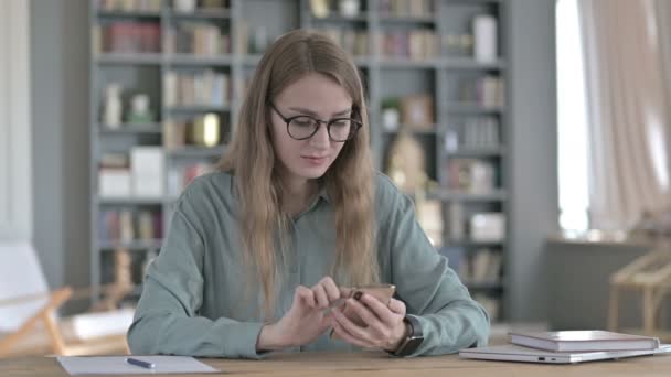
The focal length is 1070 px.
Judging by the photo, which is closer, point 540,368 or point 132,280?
point 540,368

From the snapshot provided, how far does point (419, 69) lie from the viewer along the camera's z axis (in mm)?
8391

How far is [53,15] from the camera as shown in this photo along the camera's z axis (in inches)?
299

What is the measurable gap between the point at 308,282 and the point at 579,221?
21.5 feet

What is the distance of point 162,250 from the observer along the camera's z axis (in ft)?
6.99

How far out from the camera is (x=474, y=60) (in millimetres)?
8312

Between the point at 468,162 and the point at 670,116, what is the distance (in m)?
1.67

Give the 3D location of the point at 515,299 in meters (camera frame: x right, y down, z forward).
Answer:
(1.41, 0.86, 8.36)

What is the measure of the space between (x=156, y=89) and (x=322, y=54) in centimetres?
590

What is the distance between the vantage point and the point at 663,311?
6824mm

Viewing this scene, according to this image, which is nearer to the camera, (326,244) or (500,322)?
(326,244)

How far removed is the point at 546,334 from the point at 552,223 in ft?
21.8

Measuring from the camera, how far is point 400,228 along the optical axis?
227 cm

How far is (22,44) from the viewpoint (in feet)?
24.1

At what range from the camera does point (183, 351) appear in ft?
6.30

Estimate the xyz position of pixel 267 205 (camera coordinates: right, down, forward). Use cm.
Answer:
(-14, 3, 217)

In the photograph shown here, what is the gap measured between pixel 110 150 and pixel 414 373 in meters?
6.40

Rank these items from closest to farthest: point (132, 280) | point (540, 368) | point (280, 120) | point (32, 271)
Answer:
point (540, 368) < point (280, 120) < point (32, 271) < point (132, 280)

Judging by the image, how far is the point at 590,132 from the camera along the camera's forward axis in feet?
26.1

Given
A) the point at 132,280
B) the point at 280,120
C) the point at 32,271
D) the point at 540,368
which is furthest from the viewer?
the point at 132,280

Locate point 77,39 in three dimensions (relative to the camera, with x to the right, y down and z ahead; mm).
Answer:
(-1845, -1071, 7684)

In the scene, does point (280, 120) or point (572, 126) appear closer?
point (280, 120)

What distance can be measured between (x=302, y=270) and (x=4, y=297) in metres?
4.30
